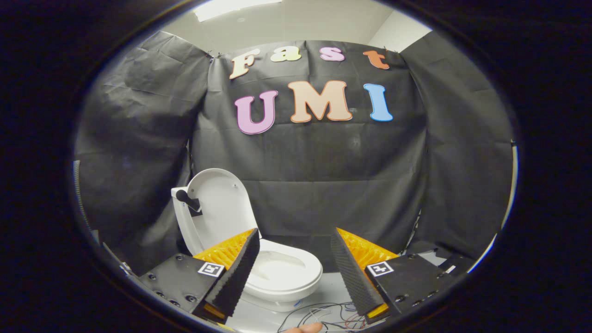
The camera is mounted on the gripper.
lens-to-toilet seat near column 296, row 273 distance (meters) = 0.470
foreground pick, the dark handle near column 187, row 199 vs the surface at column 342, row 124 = dark handle near column 187, row 199
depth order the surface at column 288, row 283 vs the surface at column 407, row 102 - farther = surface at column 407, row 102
